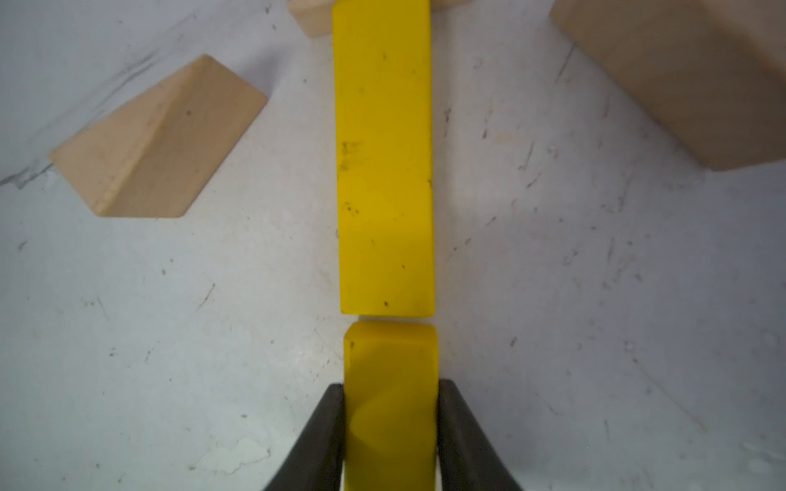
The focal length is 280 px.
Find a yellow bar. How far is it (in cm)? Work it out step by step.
Location: (380, 31)
Edges: (337, 159), (431, 157)
Apparent size = √((431 - 337)² + (159 - 157)²) = 94 px
Actual size ≈ 2.8 cm
Distance = focal length · actual size / apparent size = 280 · 2.8 / 94 = 8.3 cm
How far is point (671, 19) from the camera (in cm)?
6.3
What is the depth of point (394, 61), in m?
0.08
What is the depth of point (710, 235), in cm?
8.3
